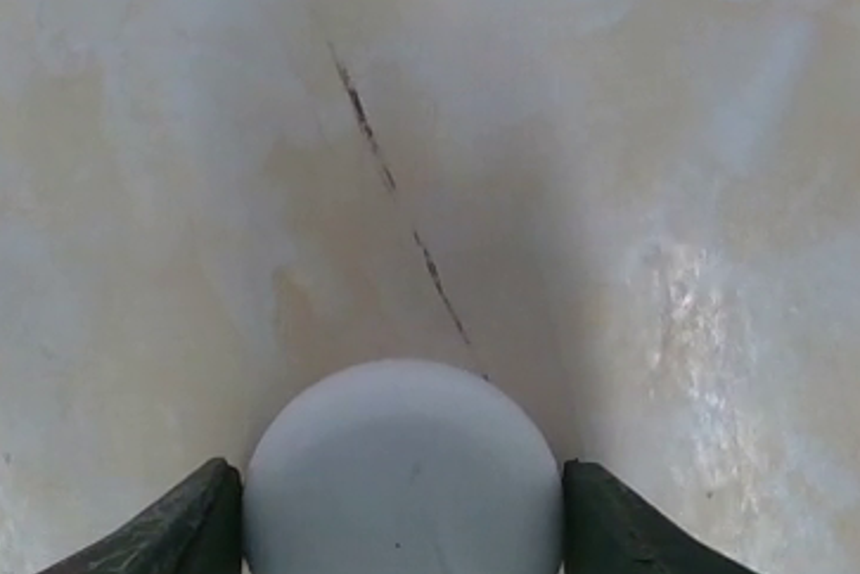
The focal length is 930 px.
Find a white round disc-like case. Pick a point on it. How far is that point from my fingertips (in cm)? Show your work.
Where the fingertips would meet: at (410, 478), depth ≈ 14.9 cm
White round disc-like case: at (399, 515), depth ≈ 13.1 cm
Ahead = object depth - fingertip depth = 13.1 - 14.9 = -1.8 cm
Right of the fingertips ≈ -0.1 cm
Down from the fingertips ≈ 0.3 cm
Total distance = √(ahead² + right² + down²) = √((-1.8)² + (-0.1)² + 0.3²) = 1.8 cm
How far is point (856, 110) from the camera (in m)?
0.142
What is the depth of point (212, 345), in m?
0.151
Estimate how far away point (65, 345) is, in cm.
15.2
